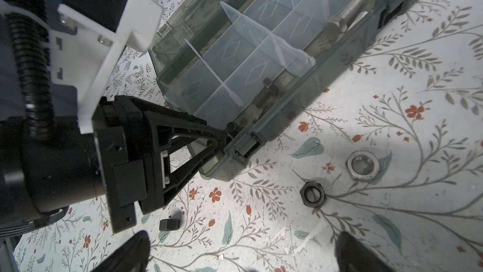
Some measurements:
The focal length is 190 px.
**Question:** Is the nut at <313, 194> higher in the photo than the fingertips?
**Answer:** yes

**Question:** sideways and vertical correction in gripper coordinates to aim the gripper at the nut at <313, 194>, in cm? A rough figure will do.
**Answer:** right 7 cm, down 4 cm

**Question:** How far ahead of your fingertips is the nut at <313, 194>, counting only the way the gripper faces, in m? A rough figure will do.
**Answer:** 0.07 m

